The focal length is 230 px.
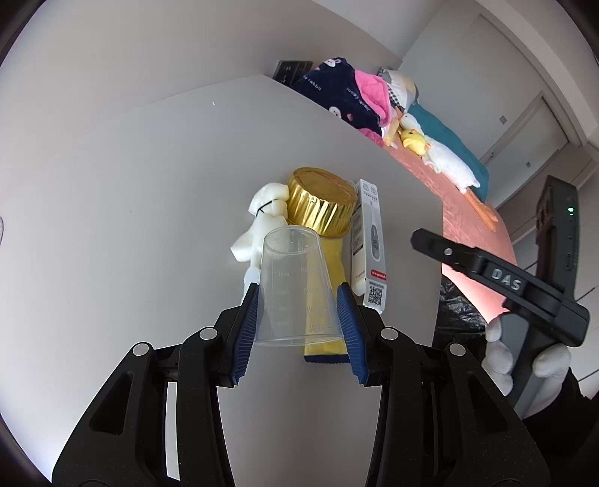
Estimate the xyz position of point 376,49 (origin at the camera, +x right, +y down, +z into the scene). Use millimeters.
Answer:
(413, -1032, 894)

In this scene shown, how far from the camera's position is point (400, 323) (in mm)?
217

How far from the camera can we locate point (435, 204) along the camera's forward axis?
0.40 meters

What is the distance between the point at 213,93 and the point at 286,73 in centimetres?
27.6

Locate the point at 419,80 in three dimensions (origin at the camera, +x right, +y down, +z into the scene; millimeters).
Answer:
(1407, -1858, 1972)

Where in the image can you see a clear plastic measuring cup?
(295,269)

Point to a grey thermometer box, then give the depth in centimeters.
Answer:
(368, 243), 22.0 centimeters

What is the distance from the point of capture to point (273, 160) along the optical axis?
0.884 feet

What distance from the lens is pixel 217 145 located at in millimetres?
246

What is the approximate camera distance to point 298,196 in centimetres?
19.6

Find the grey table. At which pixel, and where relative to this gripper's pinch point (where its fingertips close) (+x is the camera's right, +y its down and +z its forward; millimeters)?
(112, 224), offset (-161, -46, 18)

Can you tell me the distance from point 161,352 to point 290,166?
0.25m

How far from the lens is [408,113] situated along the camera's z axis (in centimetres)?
140.2

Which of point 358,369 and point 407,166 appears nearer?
point 358,369

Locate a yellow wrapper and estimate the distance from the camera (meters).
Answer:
(333, 262), 0.200 meters

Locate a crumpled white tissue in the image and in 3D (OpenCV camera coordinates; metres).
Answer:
[261, 220], at (-0.031, -0.014, 0.182)

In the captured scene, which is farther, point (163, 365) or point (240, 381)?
point (240, 381)

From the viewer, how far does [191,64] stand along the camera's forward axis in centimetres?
24.9

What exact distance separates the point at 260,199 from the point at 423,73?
293.5 cm

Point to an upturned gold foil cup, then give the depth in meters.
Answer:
(321, 202), 0.191 meters

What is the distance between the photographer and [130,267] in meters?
0.14

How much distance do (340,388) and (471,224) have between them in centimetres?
146.6

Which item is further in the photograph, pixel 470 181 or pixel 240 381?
pixel 470 181
